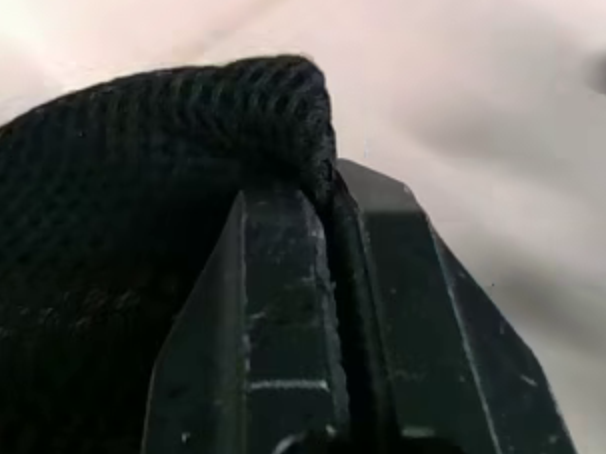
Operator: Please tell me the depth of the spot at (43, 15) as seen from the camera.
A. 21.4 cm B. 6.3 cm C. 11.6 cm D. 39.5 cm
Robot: A
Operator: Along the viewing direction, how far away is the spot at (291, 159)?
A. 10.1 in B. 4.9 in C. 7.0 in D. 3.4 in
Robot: D
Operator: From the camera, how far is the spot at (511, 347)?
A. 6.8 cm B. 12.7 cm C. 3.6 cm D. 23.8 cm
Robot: A
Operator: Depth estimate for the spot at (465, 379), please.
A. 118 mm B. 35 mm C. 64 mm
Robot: C
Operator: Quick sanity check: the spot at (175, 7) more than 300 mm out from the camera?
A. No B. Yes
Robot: A
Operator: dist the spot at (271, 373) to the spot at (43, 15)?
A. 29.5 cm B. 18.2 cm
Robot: B
